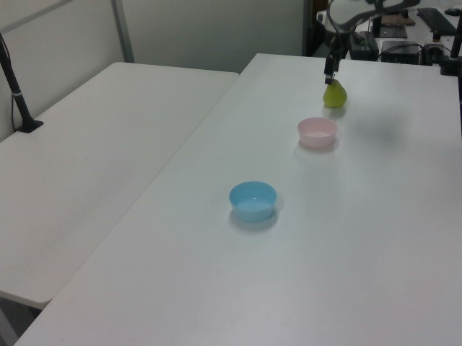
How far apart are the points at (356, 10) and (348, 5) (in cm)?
2.7
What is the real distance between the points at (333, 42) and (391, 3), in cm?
28.6
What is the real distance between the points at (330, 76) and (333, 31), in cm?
14.3
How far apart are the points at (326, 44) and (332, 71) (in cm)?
8.5
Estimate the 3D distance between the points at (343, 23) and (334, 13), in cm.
3.7
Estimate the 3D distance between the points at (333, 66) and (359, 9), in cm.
24.6
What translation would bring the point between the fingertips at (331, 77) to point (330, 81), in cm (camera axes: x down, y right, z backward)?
2.3, -1.2, 4.4
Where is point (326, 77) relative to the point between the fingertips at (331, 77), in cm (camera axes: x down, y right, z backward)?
1.0, -2.7, 4.8
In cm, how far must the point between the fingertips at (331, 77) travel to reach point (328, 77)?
6.3
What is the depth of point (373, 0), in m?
1.09
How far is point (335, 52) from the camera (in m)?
1.35
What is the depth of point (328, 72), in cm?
136.8
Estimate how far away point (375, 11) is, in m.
1.10
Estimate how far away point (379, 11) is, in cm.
109.2
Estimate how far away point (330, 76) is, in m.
1.39
